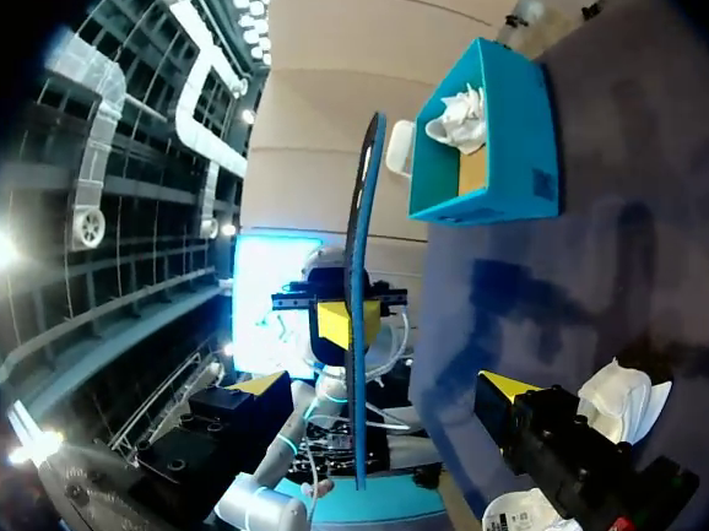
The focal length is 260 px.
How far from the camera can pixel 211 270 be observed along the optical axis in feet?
20.213

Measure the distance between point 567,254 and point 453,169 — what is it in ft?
1.439

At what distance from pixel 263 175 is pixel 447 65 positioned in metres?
1.747

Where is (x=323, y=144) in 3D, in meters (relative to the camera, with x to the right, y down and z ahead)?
(-0.261, -0.941, 1.845)

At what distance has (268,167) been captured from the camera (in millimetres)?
1843

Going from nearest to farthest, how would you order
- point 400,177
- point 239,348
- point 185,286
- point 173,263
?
point 239,348
point 400,177
point 173,263
point 185,286

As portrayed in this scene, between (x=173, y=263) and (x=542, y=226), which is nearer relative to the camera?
(x=542, y=226)

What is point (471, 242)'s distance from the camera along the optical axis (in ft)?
1.860

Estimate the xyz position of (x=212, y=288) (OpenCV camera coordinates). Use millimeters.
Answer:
(-3692, 540, 5971)

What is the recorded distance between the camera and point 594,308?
0.215m

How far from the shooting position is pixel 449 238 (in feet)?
2.296

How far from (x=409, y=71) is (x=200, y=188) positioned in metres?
5.136

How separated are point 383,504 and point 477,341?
7.761 ft

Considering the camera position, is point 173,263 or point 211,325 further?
point 211,325

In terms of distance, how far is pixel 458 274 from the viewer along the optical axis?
2.067 feet

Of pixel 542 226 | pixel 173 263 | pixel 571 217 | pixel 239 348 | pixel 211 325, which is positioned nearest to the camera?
pixel 571 217

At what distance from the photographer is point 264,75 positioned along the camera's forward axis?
5.213m

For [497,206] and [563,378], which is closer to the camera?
[563,378]

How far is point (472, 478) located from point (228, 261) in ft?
22.423

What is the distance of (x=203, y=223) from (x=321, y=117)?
4669 mm

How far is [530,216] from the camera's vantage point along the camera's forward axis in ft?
1.134

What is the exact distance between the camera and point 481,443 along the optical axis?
39.7 centimetres

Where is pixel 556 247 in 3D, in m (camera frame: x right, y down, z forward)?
(0.297, -0.033, 0.298)
